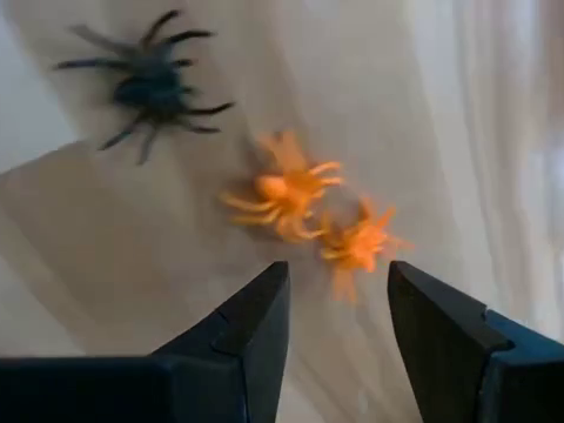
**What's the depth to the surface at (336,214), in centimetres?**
Approximately 11.6 centimetres

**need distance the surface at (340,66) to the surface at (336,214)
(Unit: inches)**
Approximately 1.7 inches

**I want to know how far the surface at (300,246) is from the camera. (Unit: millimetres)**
Approximately 117 millimetres

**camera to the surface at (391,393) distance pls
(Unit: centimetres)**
Approximately 15.0 centimetres

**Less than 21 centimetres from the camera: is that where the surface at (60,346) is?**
Yes

